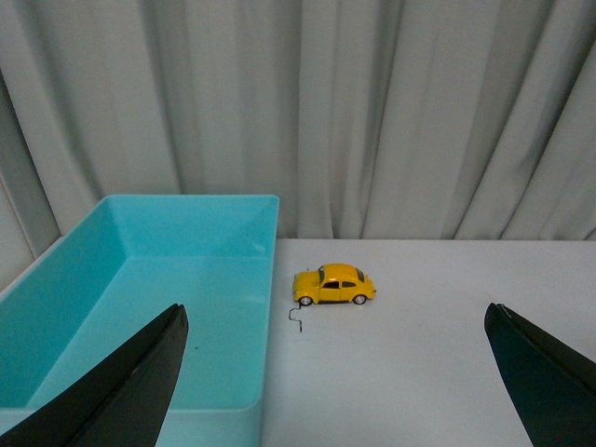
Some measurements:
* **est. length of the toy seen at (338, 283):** 10.1 cm
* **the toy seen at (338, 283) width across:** 4.8 cm
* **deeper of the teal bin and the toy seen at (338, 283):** the teal bin
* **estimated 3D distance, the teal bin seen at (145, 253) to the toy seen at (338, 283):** 29.6 cm
